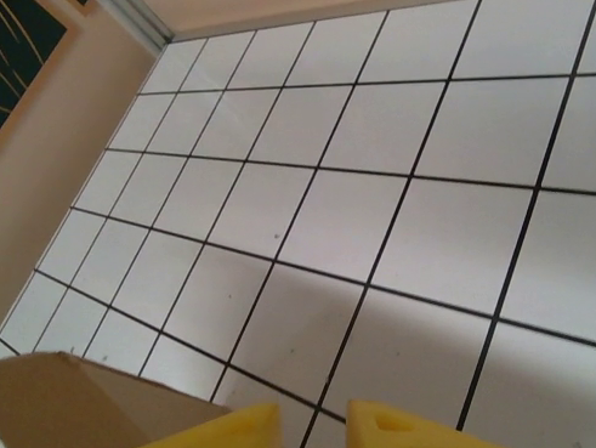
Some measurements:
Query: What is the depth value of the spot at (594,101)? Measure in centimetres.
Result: Its depth is about 34.7 cm.
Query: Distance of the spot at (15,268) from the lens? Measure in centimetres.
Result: Looks like 68.6 cm.
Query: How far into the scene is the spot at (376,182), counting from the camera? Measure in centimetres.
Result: The spot at (376,182) sits about 41.8 cm away.
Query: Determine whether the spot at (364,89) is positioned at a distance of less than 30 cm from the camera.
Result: No
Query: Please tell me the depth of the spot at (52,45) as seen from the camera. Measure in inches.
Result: Somewhere near 28.1 in.
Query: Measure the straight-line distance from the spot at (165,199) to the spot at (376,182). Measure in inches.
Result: Looks like 10.9 in.
